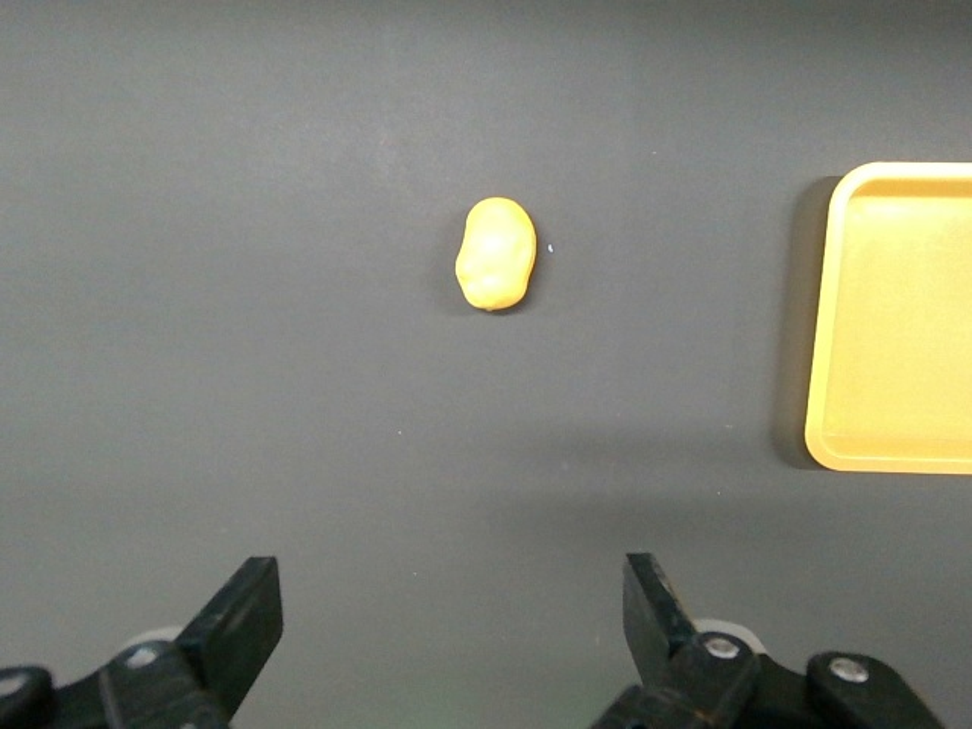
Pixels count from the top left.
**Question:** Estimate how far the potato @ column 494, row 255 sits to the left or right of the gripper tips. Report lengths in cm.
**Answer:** 1.3 cm to the right

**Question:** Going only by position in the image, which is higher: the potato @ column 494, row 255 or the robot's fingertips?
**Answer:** the potato @ column 494, row 255

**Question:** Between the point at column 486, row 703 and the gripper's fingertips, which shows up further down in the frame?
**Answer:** the point at column 486, row 703

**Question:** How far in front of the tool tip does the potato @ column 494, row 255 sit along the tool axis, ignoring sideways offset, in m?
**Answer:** 0.332 m

